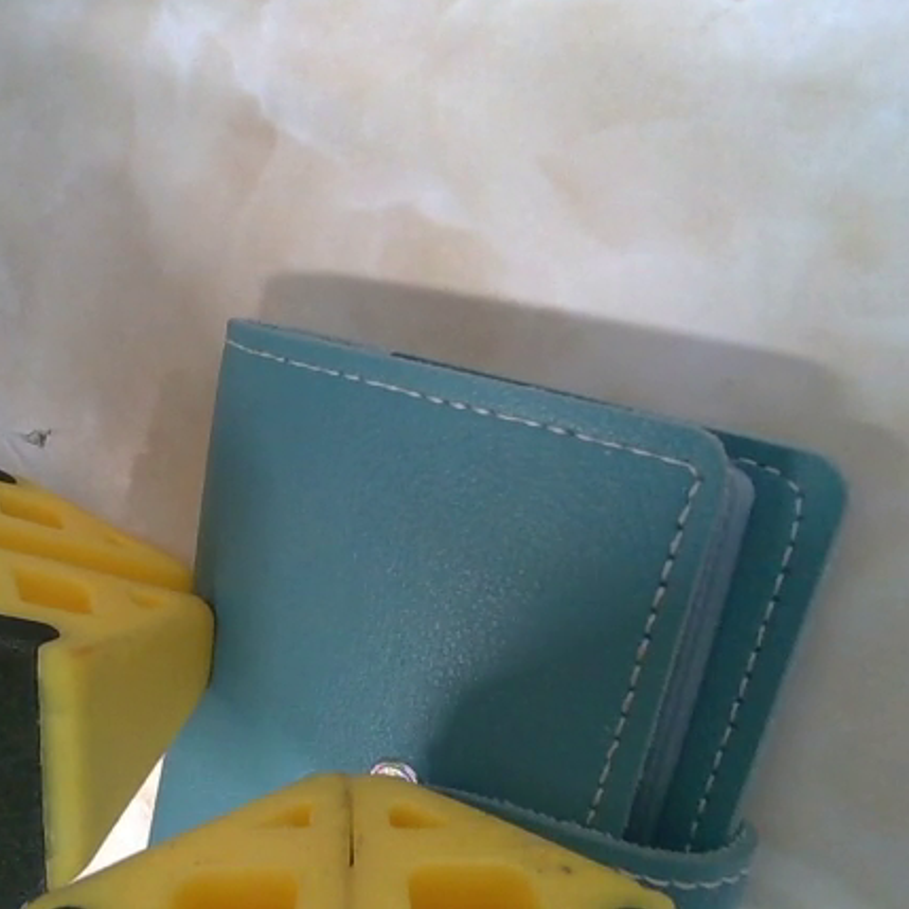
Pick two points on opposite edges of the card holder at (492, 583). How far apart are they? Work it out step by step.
Real span ≈ 7.8 cm
Opposite edges: (197, 580), (774, 692)
Apparent span = √((774 − 197)² + (692 − 580)²) = 588 px
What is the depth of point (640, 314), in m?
0.098
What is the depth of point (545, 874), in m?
0.069
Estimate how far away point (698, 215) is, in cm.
9.3
